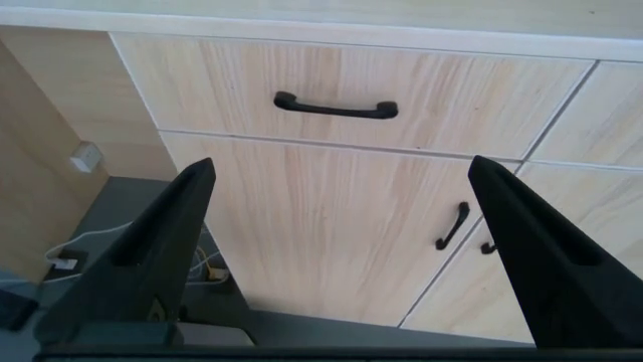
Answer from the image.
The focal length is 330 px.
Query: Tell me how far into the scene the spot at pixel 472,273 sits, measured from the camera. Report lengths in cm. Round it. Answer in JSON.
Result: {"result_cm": 65}
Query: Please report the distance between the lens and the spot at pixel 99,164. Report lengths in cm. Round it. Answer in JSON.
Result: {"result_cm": 134}
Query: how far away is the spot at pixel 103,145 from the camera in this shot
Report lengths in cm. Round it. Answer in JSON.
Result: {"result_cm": 126}
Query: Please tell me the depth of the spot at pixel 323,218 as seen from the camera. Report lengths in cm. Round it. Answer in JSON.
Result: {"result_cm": 57}
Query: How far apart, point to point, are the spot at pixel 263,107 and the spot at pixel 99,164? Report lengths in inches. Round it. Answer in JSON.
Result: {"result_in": 50}
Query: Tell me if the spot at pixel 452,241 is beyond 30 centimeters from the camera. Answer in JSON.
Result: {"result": true}
